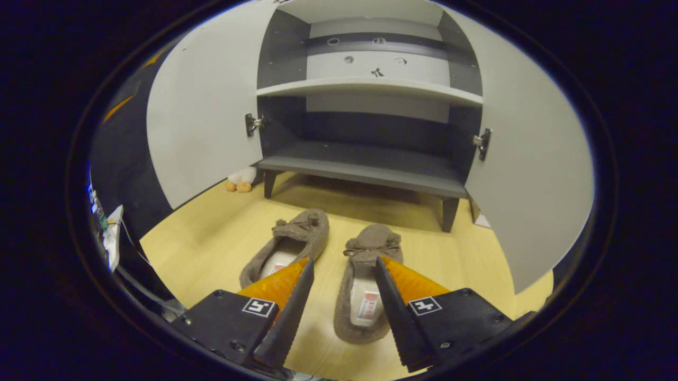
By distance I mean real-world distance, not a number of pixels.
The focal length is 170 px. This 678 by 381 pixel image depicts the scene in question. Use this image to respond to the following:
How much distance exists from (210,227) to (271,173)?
8.75 inches

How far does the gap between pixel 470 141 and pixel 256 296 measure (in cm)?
38.7

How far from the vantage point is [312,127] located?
1.805ft

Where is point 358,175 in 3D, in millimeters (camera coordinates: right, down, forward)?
(34, -38, 298)

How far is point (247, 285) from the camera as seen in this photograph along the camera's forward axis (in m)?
0.138

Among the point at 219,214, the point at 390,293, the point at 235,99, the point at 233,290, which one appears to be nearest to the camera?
the point at 390,293

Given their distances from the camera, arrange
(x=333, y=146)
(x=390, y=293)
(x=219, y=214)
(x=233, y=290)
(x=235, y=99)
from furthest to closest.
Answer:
(x=333, y=146) > (x=219, y=214) > (x=235, y=99) > (x=233, y=290) > (x=390, y=293)

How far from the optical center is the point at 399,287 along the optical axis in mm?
88

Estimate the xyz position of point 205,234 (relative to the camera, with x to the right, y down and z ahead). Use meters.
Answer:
(-0.312, 0.105, 0.290)

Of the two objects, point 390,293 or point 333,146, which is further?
point 333,146

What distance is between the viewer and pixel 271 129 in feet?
1.248

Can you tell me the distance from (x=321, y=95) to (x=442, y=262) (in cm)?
61.4

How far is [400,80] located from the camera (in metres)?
0.191

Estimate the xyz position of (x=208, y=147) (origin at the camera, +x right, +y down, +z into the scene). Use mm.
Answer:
(-237, -97, 225)

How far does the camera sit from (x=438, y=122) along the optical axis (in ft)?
1.324

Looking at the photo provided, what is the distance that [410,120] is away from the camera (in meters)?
0.435

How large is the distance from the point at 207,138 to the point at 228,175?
0.322 ft

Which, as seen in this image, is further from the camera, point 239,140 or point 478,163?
point 239,140

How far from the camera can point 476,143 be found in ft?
0.630

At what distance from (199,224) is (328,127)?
51.8 cm

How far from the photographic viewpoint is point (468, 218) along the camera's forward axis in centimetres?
35.2

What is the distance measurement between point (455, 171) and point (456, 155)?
52 millimetres

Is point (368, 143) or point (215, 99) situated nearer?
point (215, 99)
